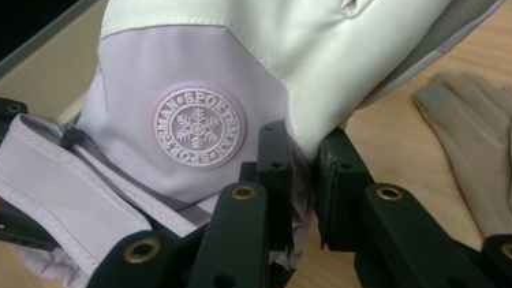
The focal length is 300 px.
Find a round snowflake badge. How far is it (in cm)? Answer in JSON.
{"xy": [198, 126], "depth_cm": 9.5}
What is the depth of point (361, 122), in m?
0.268
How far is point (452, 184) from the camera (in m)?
0.217
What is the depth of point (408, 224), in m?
0.060
